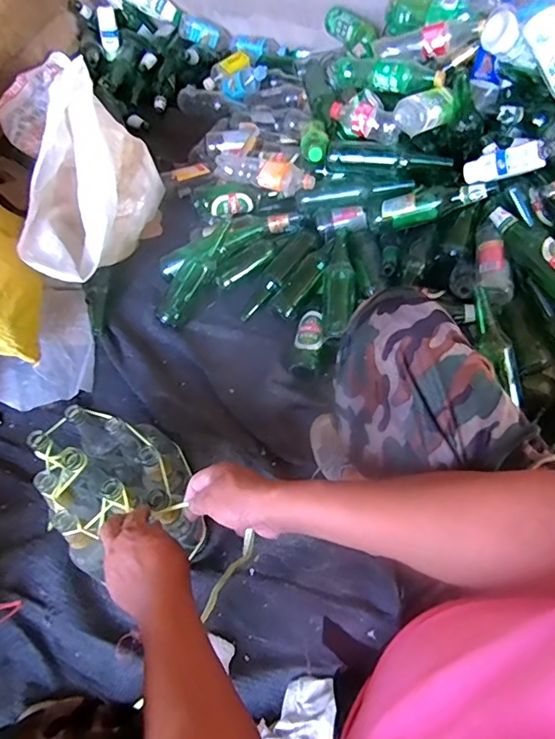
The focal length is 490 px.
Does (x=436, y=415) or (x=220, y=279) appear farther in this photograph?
(x=220, y=279)

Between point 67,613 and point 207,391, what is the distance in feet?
1.469

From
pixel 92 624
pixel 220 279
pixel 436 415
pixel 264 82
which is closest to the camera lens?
pixel 436 415

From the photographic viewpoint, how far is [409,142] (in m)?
1.026

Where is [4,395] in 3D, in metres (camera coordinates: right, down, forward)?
(-0.570, 0.054, 1.032)

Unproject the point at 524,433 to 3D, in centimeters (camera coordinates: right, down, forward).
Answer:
(22.8, 5.9, 44.8)

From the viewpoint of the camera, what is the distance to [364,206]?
42.31 inches

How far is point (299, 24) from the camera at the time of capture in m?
1.390

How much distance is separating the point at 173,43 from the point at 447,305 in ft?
3.831

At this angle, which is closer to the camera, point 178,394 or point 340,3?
point 178,394

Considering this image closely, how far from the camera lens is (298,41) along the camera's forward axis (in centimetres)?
142.6

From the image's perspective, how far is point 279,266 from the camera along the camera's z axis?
1099 millimetres

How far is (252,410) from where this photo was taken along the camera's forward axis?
3.215 ft

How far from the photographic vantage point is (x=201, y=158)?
1274 mm

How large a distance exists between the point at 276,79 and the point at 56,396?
102.1 centimetres

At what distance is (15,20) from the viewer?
1313 millimetres

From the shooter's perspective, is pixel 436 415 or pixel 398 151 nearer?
pixel 436 415

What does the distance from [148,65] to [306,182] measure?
0.780 metres

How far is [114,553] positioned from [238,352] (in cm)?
55.5

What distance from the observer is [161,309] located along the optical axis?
3.460ft

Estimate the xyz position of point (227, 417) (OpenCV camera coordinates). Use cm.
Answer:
(-9.9, 9.5, 96.7)

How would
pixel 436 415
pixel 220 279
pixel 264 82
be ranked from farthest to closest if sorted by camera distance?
1. pixel 264 82
2. pixel 220 279
3. pixel 436 415

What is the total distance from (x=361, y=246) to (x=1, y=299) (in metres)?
0.719
